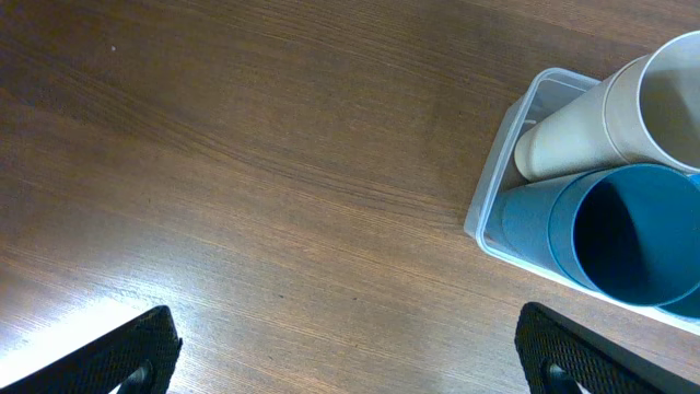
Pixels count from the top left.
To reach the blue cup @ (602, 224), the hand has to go right.
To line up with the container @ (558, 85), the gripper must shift right.
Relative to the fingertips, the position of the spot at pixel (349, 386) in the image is lower.
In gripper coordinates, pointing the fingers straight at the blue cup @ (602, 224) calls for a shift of 8.9 inches to the right and 3.5 inches down.
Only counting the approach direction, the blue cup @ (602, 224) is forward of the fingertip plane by 8.0 inches.
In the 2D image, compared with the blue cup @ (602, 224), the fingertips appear lower.
